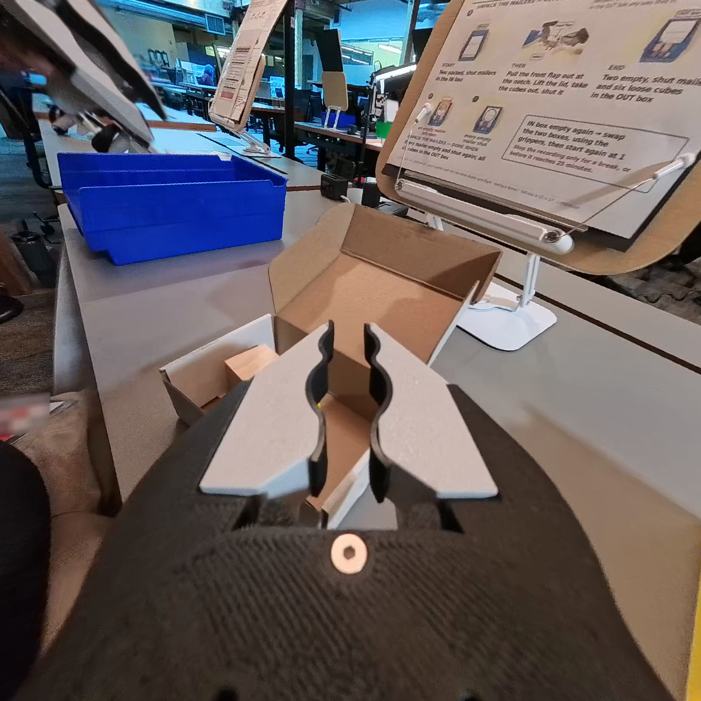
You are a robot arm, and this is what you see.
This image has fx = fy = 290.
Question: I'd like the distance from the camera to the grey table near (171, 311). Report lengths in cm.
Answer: 34.9 cm

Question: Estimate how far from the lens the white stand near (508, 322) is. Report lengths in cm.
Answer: 41.0 cm

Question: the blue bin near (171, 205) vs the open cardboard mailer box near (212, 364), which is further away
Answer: the blue bin

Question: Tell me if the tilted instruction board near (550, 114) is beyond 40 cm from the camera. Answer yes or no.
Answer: no

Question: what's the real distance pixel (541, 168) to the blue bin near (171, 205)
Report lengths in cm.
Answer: 44.6 cm

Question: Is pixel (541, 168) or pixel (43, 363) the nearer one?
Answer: pixel (541, 168)

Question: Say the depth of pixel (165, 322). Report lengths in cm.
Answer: 33.2 cm

